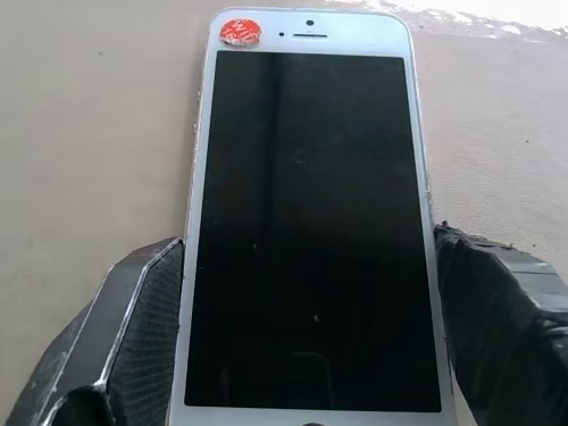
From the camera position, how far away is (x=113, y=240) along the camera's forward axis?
0.366 ft

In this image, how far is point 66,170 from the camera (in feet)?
0.39

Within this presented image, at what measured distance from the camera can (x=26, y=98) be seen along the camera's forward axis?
12.8 centimetres

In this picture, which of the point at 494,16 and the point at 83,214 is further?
the point at 494,16

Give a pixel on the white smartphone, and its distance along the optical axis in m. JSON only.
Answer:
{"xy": [310, 250], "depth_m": 0.102}

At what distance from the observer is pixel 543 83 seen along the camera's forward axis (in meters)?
0.15

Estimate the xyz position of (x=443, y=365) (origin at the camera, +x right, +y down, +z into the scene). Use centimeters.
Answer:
(3.3, 3.1, 9.3)

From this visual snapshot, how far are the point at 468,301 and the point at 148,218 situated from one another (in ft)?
0.25

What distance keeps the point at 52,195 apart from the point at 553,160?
5.55 inches

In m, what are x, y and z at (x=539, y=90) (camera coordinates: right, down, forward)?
(0.081, -0.039, 0.146)

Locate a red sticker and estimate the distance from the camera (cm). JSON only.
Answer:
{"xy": [239, 30], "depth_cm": 12.8}

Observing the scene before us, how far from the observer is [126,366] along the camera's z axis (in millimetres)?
62

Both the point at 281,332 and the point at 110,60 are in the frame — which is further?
the point at 110,60

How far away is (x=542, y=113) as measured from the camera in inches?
5.57

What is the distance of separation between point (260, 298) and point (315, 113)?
0.05 m

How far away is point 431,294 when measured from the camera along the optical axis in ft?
0.32

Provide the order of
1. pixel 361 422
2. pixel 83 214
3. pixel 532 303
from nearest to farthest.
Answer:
1. pixel 532 303
2. pixel 361 422
3. pixel 83 214

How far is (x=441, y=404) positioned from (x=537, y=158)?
0.267 feet

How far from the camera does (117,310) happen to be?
0.07m
